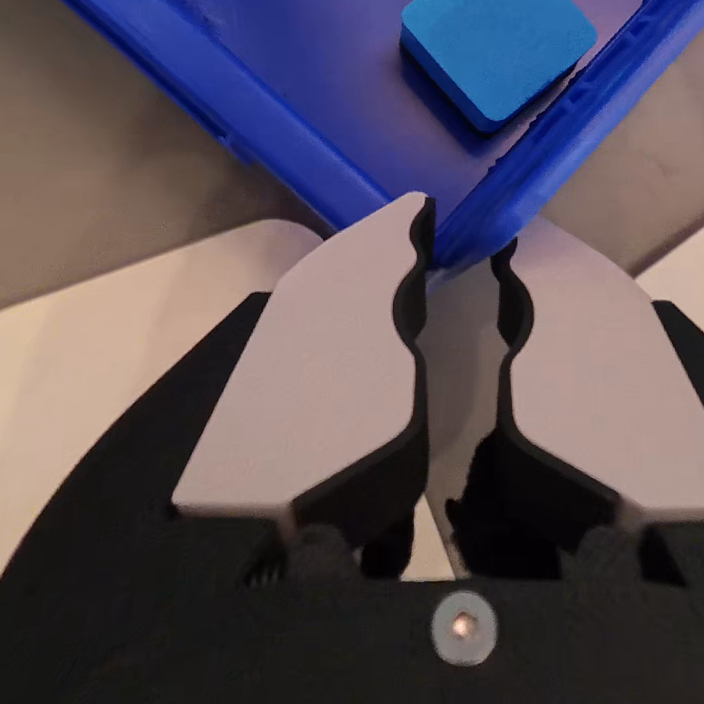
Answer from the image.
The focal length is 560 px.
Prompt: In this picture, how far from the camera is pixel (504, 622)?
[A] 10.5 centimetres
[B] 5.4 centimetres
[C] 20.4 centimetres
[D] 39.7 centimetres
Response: B

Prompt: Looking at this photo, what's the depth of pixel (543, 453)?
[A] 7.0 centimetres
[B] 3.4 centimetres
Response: A

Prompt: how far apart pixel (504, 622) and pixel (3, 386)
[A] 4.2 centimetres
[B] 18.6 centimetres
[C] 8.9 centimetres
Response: B

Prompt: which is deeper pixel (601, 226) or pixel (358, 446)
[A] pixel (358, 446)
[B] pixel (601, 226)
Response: B

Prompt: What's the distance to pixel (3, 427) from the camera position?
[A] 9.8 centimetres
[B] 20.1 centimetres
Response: B

